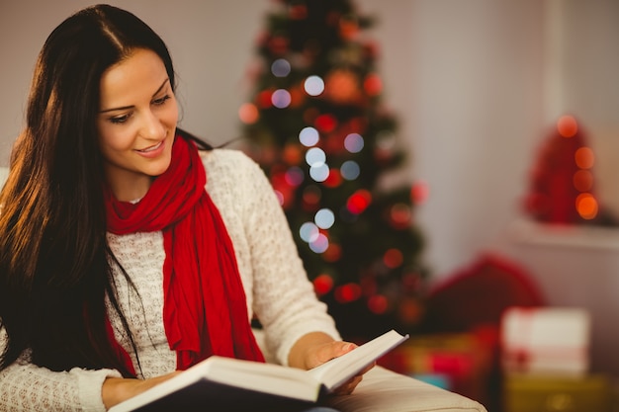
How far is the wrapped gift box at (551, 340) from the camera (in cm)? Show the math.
Opposite edges: (501, 339), (590, 339)
Actual span ≈ 31.7 cm
Apparent span = 590 − 501 = 89 px
Focal length ≈ 800 px
Depth = focal length × actual span ÷ apparent span = 800 × 31.7 ÷ 89 = 284.9 cm
